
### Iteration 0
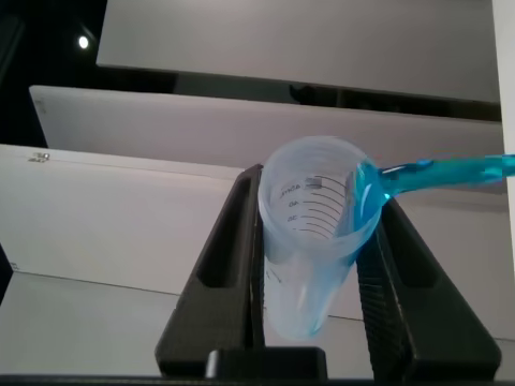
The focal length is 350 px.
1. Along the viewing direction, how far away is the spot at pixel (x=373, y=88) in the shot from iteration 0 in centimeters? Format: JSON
{"value_cm": 136.4}
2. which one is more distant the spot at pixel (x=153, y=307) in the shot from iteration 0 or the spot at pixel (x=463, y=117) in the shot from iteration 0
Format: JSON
{"value": "spot at pixel (x=463, y=117) in the shot from iteration 0"}

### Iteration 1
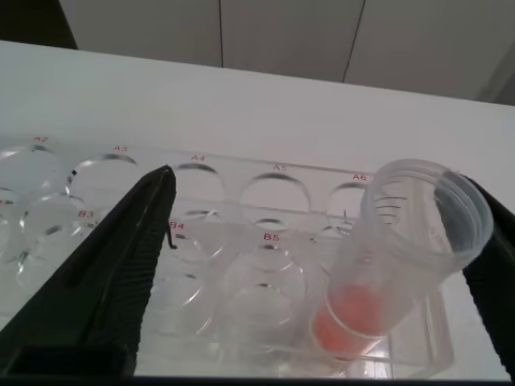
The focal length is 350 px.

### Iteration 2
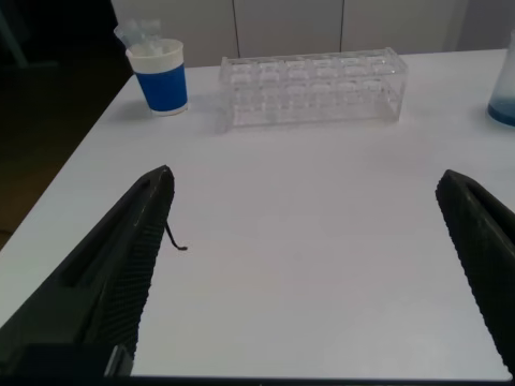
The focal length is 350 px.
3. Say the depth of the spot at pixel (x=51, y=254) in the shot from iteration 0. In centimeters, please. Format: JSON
{"value_cm": 113.3}
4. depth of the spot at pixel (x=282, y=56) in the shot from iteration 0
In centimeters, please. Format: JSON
{"value_cm": 140.0}
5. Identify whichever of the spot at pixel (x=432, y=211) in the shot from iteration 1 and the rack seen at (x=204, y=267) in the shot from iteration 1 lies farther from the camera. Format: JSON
{"value": "rack seen at (x=204, y=267) in the shot from iteration 1"}
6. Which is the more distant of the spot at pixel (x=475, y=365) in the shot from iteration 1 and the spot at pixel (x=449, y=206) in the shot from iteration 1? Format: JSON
{"value": "spot at pixel (x=475, y=365) in the shot from iteration 1"}
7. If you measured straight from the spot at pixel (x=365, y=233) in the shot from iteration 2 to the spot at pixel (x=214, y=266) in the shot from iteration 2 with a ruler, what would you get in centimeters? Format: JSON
{"value_cm": 14.2}
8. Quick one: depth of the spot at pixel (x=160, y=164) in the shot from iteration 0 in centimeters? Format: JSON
{"value_cm": 88.6}
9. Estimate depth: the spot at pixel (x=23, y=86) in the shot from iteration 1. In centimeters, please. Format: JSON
{"value_cm": 28.7}
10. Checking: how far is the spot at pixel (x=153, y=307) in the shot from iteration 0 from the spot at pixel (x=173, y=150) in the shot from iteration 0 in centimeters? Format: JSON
{"value_cm": 50.0}
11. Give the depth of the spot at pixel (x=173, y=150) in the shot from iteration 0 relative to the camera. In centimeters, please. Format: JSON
{"value_cm": 112.6}
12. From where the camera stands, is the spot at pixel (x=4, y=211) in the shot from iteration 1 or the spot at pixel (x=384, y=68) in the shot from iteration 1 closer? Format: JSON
{"value": "spot at pixel (x=4, y=211) in the shot from iteration 1"}
